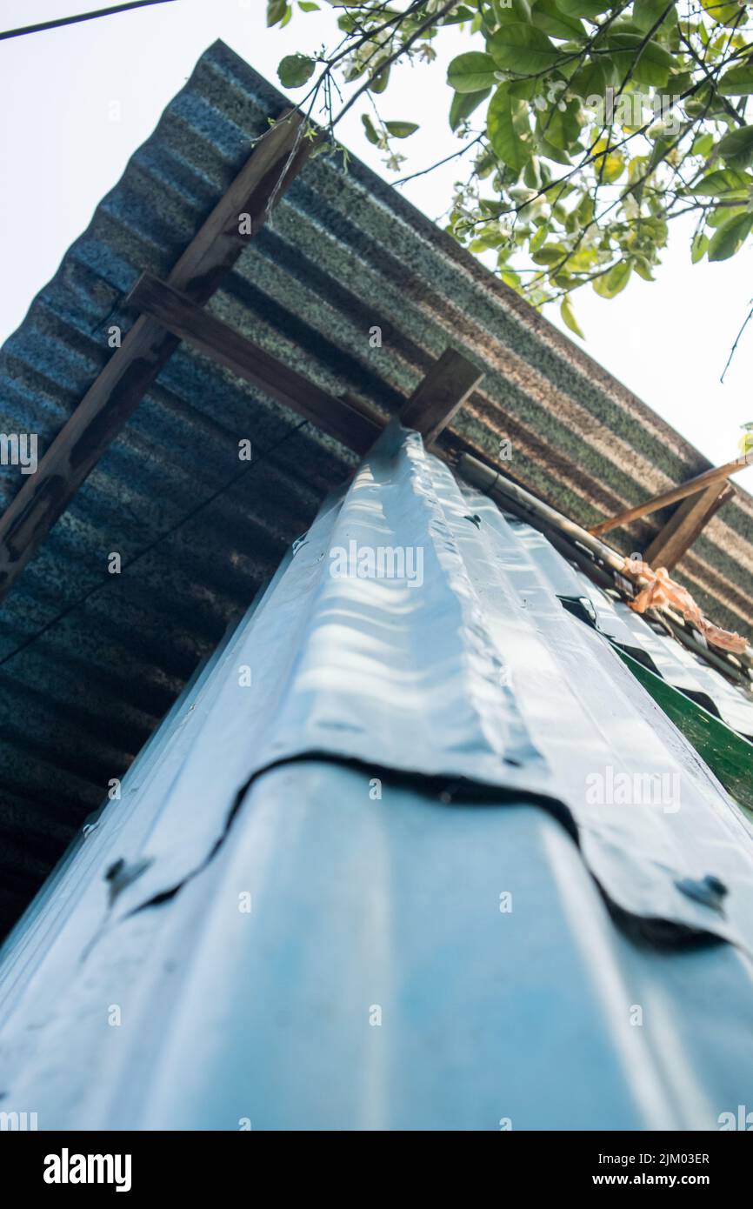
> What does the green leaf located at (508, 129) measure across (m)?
0.042 m.
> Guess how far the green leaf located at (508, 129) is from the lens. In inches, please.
38.7 in.
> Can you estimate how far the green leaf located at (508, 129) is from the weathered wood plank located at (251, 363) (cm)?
52.3 cm.
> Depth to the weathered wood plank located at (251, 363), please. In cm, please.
136.6 cm.
